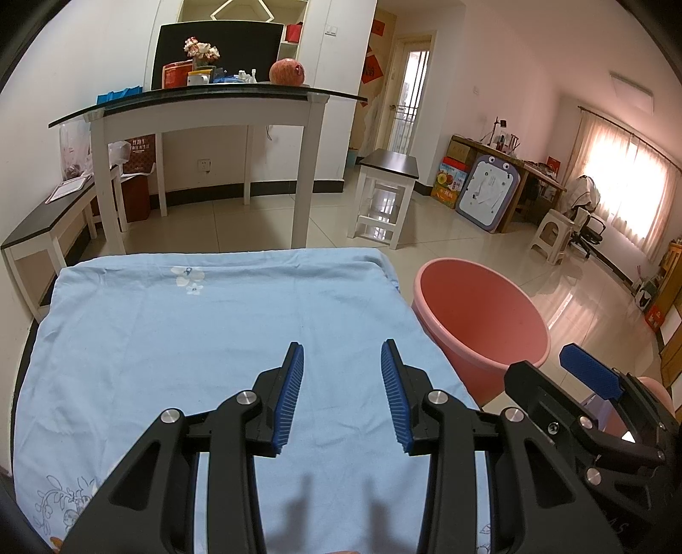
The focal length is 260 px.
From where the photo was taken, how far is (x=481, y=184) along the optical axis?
2.14 metres

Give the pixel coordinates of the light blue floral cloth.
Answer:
[192,333]

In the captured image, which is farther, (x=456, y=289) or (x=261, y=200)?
(x=261, y=200)

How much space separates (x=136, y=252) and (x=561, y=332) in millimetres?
2506

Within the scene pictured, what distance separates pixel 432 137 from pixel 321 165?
1323mm

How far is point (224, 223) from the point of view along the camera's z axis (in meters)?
1.45

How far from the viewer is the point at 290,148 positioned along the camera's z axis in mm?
1739

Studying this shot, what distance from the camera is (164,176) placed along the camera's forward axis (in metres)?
1.39

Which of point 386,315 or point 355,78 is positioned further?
point 355,78

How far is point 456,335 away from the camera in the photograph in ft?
1.49

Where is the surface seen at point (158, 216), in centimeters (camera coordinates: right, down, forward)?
(-121.7, -42.5, 139.0)

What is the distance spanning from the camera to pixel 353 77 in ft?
5.10

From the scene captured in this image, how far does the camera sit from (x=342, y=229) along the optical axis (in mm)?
1612

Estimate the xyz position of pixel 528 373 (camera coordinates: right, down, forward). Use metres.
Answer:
(0.084, 0.042, 0.091)

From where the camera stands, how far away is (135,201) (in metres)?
1.24

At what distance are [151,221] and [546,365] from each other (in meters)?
2.43

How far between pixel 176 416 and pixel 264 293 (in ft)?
0.83

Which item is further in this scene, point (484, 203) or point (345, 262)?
point (484, 203)
